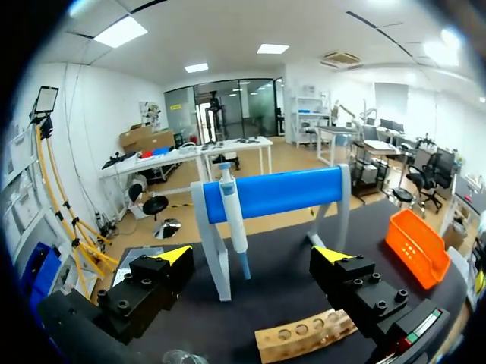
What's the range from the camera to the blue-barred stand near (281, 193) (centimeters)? About 27.2 cm.
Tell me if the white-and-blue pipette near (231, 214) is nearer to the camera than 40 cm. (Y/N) Y.
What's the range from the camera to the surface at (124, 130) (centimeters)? That's 237.0 cm.
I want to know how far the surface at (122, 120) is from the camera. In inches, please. 87.6 in, roughly.
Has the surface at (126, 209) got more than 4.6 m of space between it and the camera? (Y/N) N.
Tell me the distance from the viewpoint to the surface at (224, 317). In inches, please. About 10.8 in from the camera.
